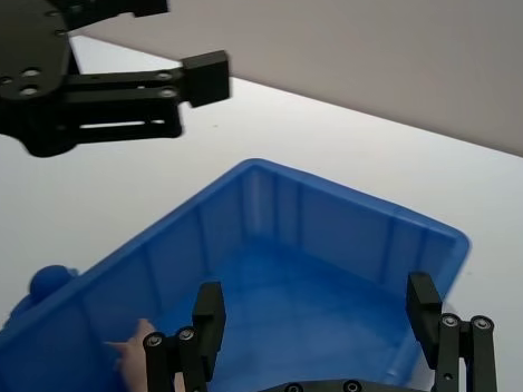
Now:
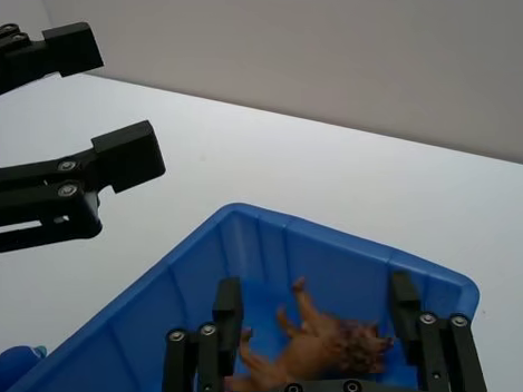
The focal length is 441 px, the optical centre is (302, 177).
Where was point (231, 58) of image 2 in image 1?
[248, 35]
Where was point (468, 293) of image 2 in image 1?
[461, 243]
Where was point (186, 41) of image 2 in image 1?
[205, 15]
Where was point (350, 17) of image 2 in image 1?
[366, 4]
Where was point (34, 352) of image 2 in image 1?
[68, 271]
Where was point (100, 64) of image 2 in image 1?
[165, 9]
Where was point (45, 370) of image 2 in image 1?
[89, 278]
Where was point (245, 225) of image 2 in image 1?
[264, 178]
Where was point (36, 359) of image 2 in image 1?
[71, 276]
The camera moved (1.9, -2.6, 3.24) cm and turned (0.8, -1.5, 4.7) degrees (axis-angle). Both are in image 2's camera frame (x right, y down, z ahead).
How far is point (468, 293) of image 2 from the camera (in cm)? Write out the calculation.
In image 1: (461, 243)
Lens distortion: small
Corrected for the turn = (461, 243) rotated by (-0.8, 1.5, -4.7) degrees = (480, 236)
Parallax in y = 236 − 293 = -57 px
Pixels from centre = 236 − 177 = 59 px
Depth = (focal length × move down − pixels from centre × move ahead) ÷ parallax = (441 × (-2.6) − 59 × 3.24) ÷ (-57) = (-1146.6 − 191.16) ÷ (-57) = -1337.76 ÷ (-57) = 23.5 cm
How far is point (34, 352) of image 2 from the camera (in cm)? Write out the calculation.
In image 1: (68, 271)
Lens distortion: small
Corrected for the turn = (68, 271) rotated by (-0.8, 1.5, -4.7) degrees = (90, 294)
Parallax in y = 294 − 352 = -58 px
Pixels from centre = 294 − 177 = 117 px
Depth = (focal length × move down − pixels from centre × move ahead) ÷ parallax = (441 × (-2.6) − 117 × 3.24) ÷ (-58) = (-1146.6 − 379.08) ÷ (-58) = -1525.68 ÷ (-58) = 26.3 cm
